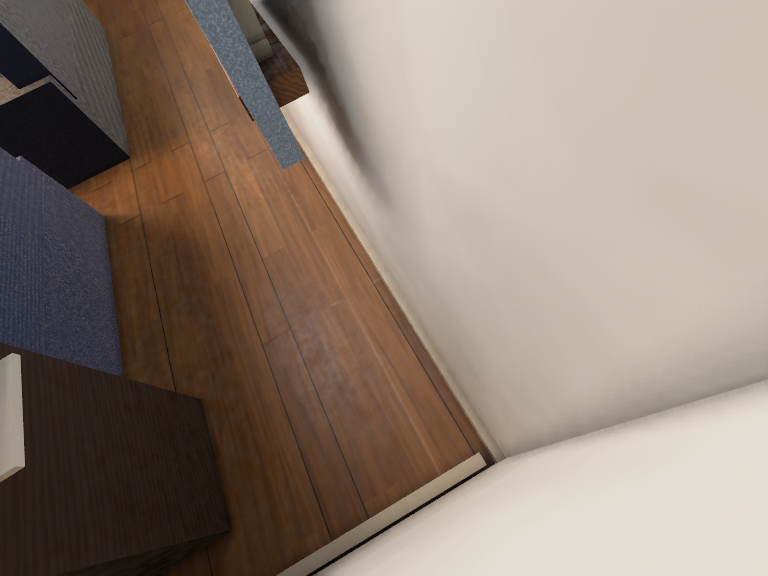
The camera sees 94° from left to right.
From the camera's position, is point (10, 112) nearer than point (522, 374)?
No

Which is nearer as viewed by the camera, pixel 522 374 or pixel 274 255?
pixel 522 374

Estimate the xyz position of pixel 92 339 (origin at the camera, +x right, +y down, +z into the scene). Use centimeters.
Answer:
(-119.3, 21.1, 146.5)

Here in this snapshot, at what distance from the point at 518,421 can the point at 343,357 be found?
81.6 cm

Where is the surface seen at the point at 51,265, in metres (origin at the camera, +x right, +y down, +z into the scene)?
(-1.363, -0.092, 1.467)

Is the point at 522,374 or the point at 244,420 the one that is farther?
the point at 244,420

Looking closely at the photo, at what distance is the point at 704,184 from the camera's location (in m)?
0.145

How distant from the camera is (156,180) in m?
2.080

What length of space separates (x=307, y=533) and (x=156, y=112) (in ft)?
8.761

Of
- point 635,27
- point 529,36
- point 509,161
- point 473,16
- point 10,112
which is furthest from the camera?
point 10,112

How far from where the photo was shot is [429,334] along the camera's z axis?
1241mm

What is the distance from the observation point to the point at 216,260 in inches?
67.66

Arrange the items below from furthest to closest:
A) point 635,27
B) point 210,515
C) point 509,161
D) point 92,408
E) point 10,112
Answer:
point 10,112 → point 210,515 → point 92,408 → point 509,161 → point 635,27

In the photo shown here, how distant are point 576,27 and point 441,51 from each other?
133mm

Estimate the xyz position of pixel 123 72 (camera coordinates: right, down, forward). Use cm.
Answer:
(-200.4, -165.8, 275.4)

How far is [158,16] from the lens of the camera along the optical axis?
3.099 m

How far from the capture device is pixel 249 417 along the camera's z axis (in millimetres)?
1339

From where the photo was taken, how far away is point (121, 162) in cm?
222.5

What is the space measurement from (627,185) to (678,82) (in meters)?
0.053

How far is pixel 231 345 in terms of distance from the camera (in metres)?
1.492

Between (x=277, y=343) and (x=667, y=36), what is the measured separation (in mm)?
1466

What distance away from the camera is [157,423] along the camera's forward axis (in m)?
1.112

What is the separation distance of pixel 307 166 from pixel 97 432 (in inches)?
57.20
